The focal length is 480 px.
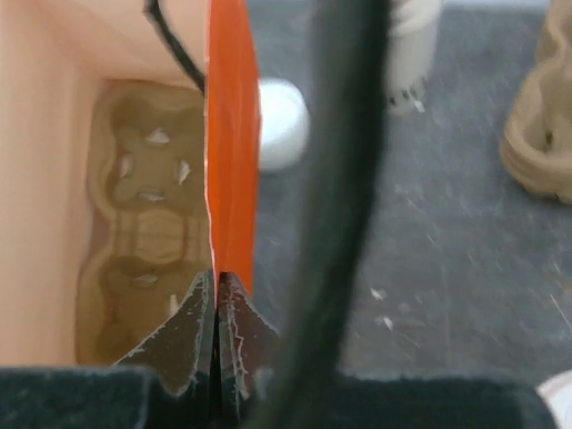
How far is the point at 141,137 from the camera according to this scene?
23.3cm

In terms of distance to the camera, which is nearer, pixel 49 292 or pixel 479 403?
pixel 479 403

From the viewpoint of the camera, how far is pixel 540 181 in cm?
36.7

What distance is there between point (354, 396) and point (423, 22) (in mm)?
421

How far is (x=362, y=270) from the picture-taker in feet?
1.368

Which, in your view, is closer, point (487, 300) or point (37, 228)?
point (37, 228)

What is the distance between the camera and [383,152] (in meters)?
0.477

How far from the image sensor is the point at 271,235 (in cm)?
45.5

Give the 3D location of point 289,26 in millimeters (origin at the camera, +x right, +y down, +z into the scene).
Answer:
(2, -237, 614)

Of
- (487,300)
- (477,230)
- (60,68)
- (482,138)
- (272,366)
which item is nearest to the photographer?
(272,366)

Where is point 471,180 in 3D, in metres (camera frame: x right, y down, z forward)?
(0.159, -0.029, 0.441)

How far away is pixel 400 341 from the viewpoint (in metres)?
0.379

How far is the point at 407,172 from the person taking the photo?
1.508ft

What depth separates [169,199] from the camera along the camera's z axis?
0.740ft

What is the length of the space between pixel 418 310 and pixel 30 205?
30.0 centimetres

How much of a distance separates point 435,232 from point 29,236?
1.081 feet

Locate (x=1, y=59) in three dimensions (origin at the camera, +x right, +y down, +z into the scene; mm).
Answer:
(-108, -59, 170)

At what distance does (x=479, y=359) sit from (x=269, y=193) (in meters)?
0.232

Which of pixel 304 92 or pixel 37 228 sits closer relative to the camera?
pixel 37 228

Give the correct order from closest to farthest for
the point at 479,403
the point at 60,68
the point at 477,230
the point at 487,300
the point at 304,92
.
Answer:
1. the point at 479,403
2. the point at 60,68
3. the point at 487,300
4. the point at 477,230
5. the point at 304,92

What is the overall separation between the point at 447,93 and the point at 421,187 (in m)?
0.113

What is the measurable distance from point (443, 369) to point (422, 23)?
0.886 feet

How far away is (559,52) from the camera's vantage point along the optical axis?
40.2 cm
